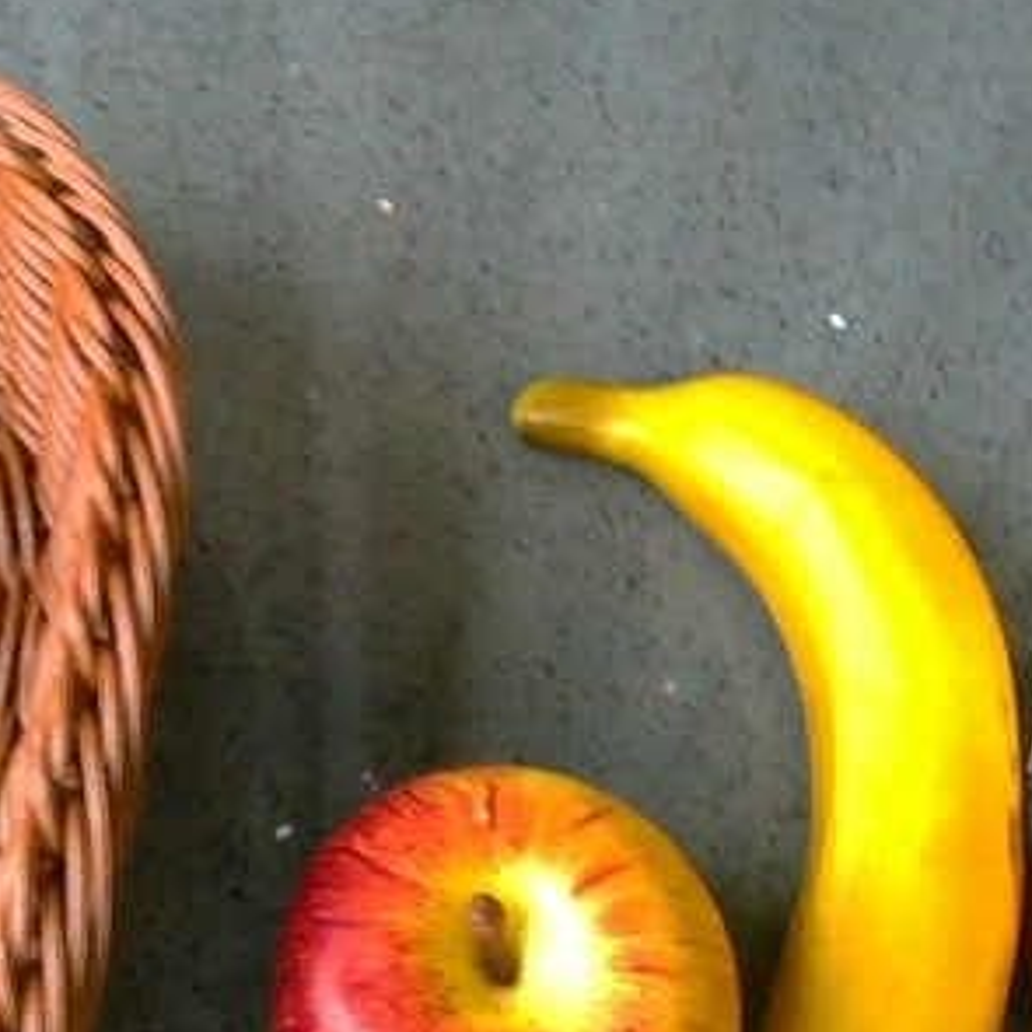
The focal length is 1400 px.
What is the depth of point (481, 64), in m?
0.389
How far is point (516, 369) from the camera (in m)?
0.334
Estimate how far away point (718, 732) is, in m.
0.286
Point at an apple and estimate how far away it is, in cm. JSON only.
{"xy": [509, 1012], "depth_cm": 20.4}
